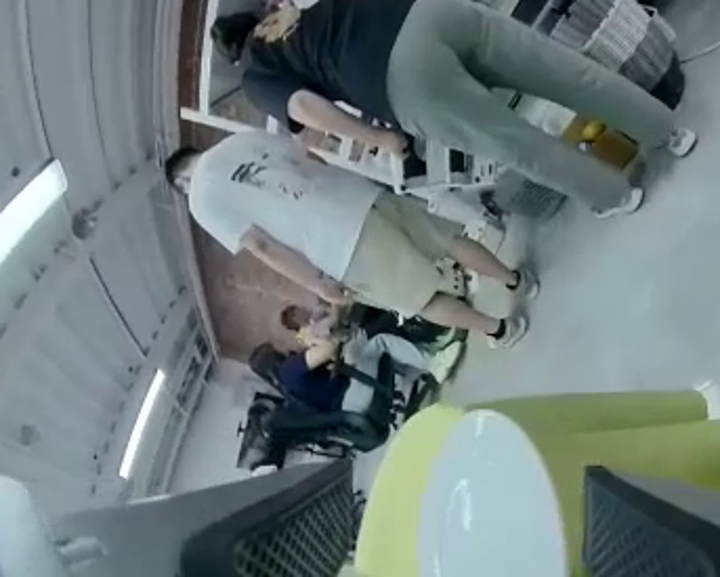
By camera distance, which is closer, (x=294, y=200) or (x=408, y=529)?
(x=408, y=529)

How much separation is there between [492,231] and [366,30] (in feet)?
4.457

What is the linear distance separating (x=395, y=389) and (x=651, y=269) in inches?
64.89

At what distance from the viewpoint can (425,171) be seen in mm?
954

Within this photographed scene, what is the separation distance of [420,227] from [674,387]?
96.3 centimetres

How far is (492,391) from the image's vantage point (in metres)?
1.296

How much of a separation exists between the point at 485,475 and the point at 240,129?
6.529 feet

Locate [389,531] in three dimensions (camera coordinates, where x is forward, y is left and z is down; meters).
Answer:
(0.284, -0.015, 0.253)

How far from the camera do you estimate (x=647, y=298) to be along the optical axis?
0.624 m

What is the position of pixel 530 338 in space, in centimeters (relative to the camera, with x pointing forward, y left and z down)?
(113.6, -67.1, 20.0)

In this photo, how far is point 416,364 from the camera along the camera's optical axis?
1.854 meters

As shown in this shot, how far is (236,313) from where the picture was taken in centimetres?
436.7

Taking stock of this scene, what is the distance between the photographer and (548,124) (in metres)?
1.247

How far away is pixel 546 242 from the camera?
122.7cm

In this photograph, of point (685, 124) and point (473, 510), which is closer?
point (473, 510)

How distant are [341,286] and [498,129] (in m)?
0.730

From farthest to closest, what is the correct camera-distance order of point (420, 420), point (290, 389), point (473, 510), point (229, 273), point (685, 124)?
point (229, 273) > point (290, 389) > point (685, 124) > point (420, 420) > point (473, 510)

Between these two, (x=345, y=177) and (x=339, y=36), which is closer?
(x=339, y=36)

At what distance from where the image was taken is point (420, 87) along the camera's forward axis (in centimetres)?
63.4

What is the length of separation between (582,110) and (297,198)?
879 millimetres

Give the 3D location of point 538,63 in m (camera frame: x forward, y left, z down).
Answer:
(0.585, -0.373, -0.542)

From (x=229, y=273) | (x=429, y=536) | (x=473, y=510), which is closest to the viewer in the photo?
(x=473, y=510)

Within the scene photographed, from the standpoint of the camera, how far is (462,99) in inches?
25.21
